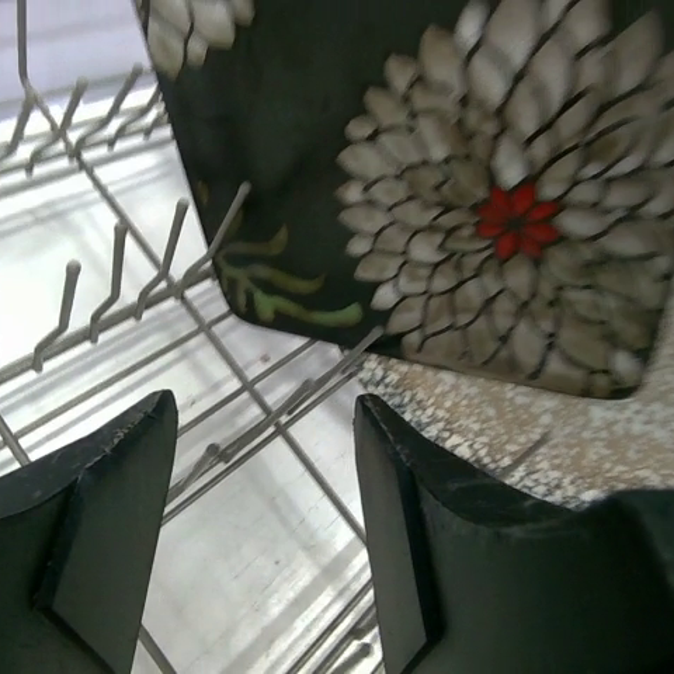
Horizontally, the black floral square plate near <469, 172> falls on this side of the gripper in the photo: right
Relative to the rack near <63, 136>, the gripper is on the right.
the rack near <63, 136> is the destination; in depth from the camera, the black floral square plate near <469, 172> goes farther
